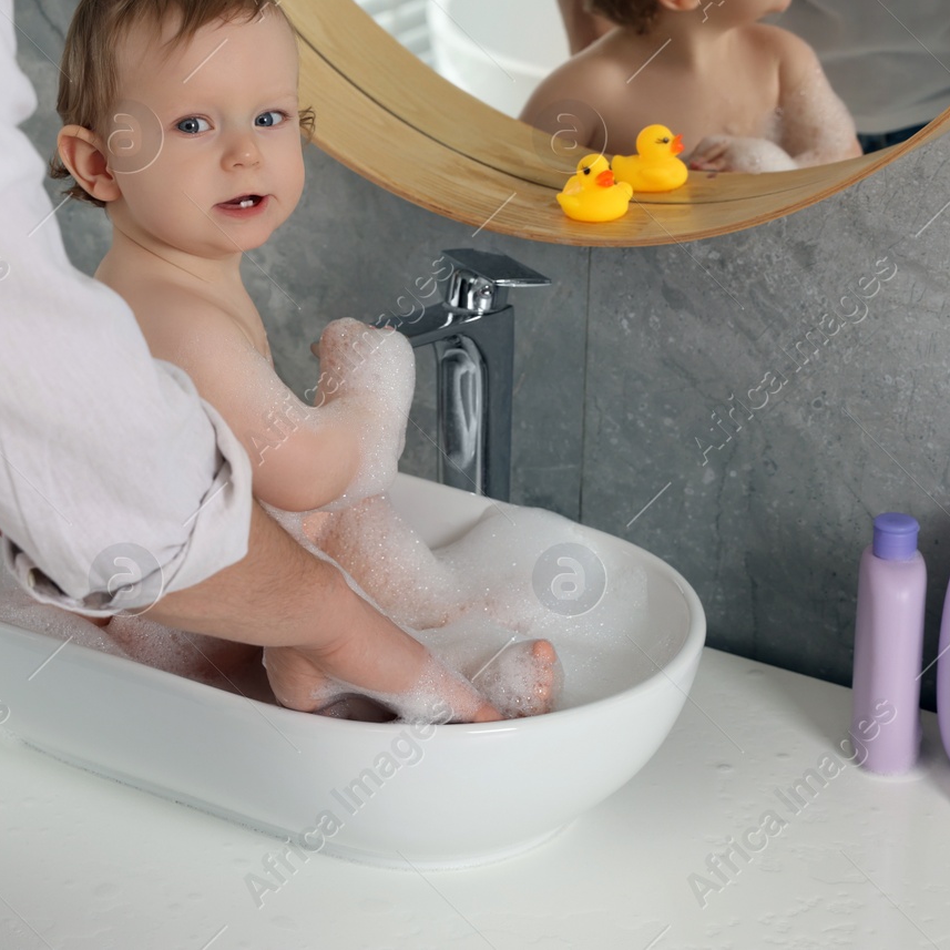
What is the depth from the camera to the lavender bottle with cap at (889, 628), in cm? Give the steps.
Edge pixels: (896, 512), (884, 775)
Real size across the view ≈ 17.7 cm
Apparent size = √((896 - 884)² + (775 - 512)²) = 263 px
Focal length ≈ 1610 px
Distance = focal length × real size / apparent size = 1610 × 17.7 / 263 = 108.4 cm
